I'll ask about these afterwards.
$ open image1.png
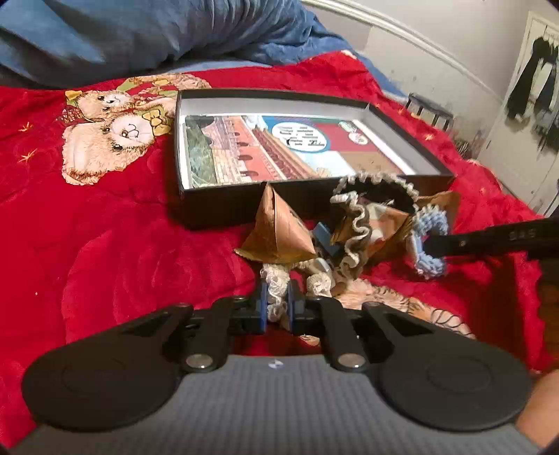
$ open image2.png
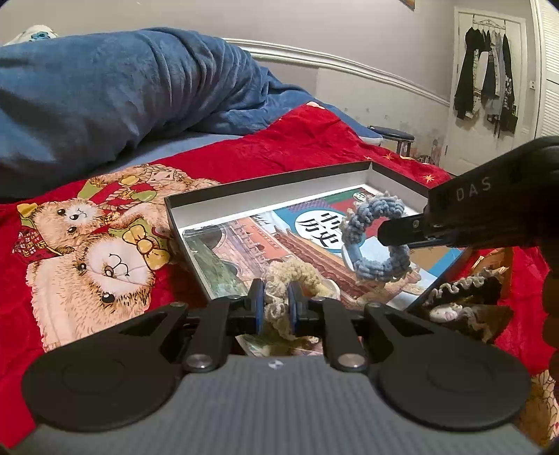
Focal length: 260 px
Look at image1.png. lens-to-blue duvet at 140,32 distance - 0.370 meters
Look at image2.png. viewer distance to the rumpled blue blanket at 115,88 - 0.347 meters
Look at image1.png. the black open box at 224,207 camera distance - 0.191 meters
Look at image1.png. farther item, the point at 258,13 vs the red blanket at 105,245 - the point at 258,13
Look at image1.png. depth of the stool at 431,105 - 1.194 meters
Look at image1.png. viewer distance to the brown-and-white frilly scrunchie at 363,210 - 0.165 meters
